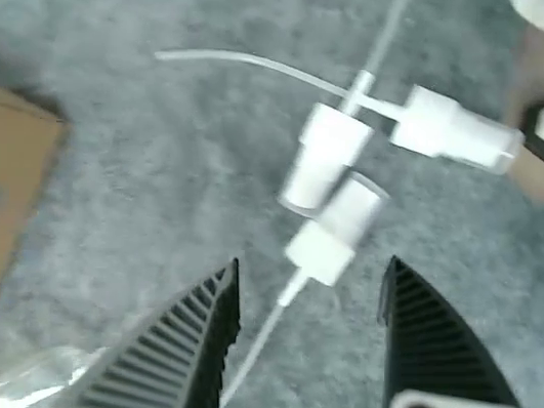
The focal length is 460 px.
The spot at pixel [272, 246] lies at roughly 19.2 cm from the camera.
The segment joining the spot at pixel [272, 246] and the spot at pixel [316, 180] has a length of 3.3 cm.
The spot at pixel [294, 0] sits 18.3 cm from the camera.
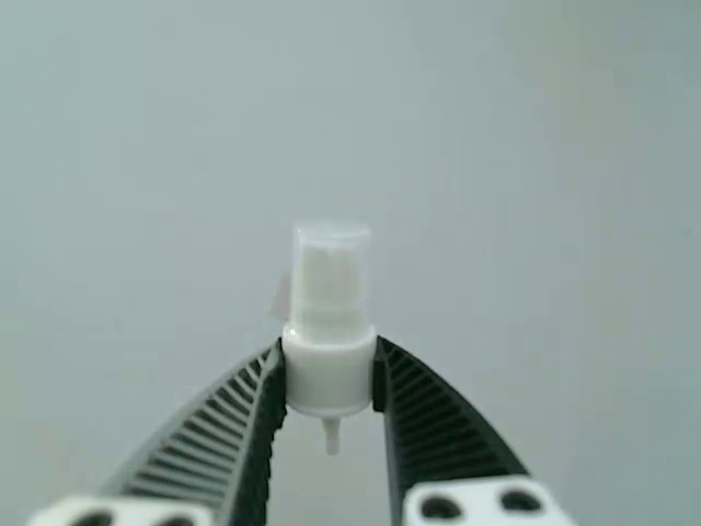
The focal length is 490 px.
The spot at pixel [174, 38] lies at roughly 42.5 cm from the camera.
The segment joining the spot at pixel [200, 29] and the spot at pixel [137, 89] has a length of 7.5 cm.
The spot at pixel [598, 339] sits 47.4 cm from the camera.
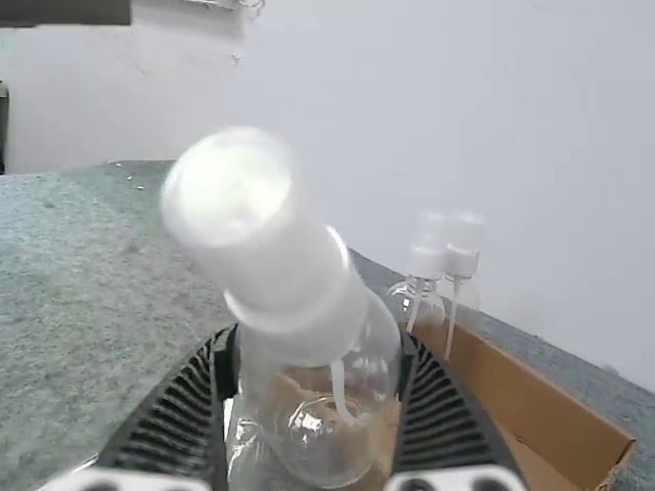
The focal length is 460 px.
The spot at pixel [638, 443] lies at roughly 33.9 cm from the camera.
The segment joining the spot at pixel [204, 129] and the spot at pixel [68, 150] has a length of 50.5 cm.
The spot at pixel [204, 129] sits 76.2 cm from the camera.
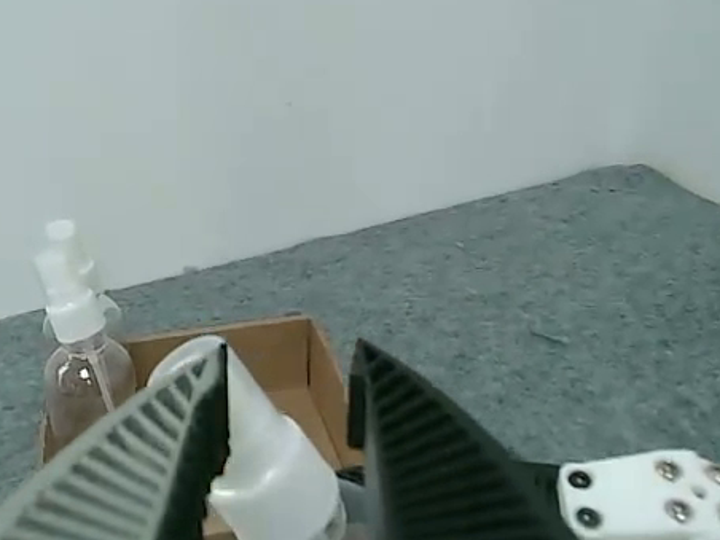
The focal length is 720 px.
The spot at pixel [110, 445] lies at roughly 9.9 cm from the camera.
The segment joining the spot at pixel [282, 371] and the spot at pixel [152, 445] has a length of 32.9 cm.
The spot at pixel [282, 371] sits 42.5 cm from the camera.
